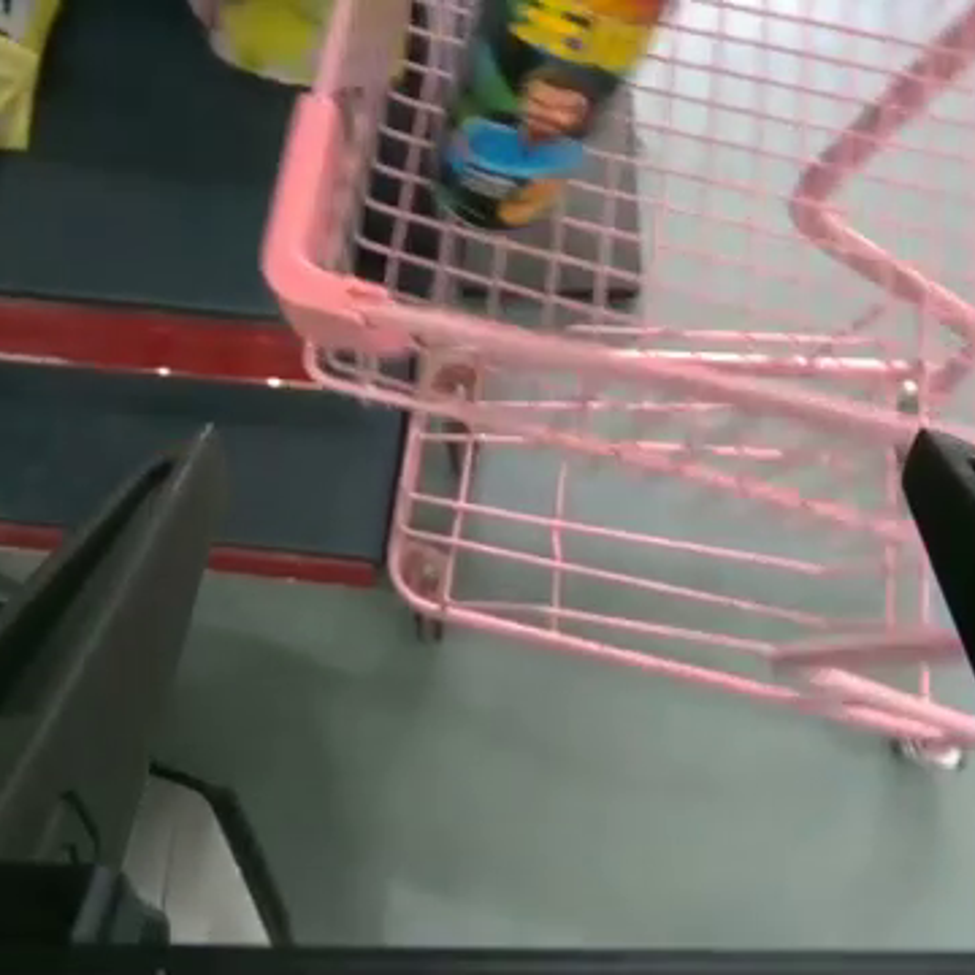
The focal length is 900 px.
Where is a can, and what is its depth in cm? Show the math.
Location: (559, 50)
Edges: (466, 64), (594, 124)
Size in pixels = √((594 - 466)² + (124 - 64)²) = 141 px
True size ≈ 5.4 cm
Distance from the camera = focal length · true size / size in pixels = 900 · 5.4 / 141 = 34.5 cm
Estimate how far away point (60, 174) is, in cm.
53.7
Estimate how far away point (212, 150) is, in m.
0.545
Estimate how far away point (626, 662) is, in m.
0.900
